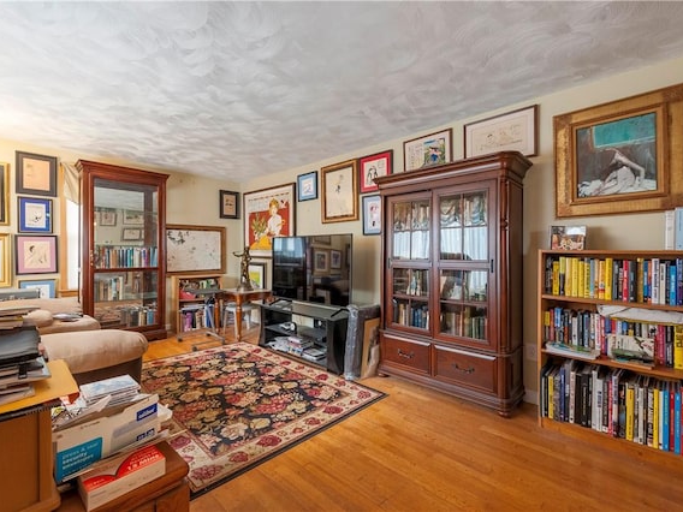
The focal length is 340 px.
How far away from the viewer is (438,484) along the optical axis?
160 centimetres

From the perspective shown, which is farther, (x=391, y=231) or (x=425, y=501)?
(x=391, y=231)

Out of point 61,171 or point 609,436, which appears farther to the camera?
point 61,171

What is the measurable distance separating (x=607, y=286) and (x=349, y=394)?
183cm

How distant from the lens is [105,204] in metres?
3.79

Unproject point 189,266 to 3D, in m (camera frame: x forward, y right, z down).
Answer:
(4.61, -2.10, 0.14)

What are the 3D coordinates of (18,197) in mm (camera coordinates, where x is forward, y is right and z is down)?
(3372, -3263, -589)

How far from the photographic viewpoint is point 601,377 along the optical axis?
1943 millimetres

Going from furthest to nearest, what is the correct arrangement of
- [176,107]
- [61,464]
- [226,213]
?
1. [226,213]
2. [176,107]
3. [61,464]

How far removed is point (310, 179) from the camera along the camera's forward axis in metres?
4.02

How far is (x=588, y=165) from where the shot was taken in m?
2.20

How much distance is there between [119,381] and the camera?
3.29 ft

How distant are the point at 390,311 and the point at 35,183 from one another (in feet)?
12.6

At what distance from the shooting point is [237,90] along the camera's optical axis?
7.47 ft

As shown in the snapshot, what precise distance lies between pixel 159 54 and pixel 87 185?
2.39 m

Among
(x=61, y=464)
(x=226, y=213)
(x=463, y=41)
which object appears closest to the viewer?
(x=61, y=464)

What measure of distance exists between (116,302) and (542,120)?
15.0 ft

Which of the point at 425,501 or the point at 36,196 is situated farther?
the point at 36,196

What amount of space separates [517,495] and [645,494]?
60cm

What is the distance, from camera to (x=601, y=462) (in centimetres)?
178

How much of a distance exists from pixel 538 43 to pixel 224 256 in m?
4.38

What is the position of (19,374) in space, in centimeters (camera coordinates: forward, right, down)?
(68, -66, 24)

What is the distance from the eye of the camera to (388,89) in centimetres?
227
